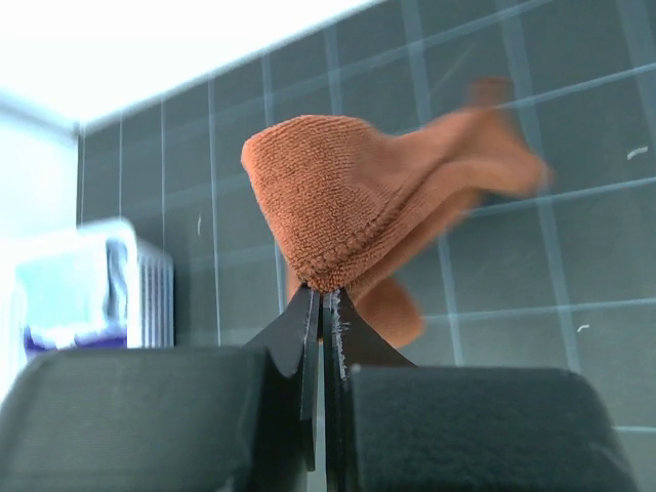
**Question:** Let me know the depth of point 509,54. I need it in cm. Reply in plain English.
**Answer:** Depth: 43.4 centimetres.

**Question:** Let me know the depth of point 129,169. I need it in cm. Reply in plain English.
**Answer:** Depth: 68.9 centimetres.

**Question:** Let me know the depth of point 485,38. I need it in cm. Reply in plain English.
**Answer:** Depth: 44.8 centimetres.

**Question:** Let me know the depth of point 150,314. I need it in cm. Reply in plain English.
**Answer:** Depth: 53.6 centimetres.

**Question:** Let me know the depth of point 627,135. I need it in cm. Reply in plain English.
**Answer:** Depth: 37.6 centimetres.

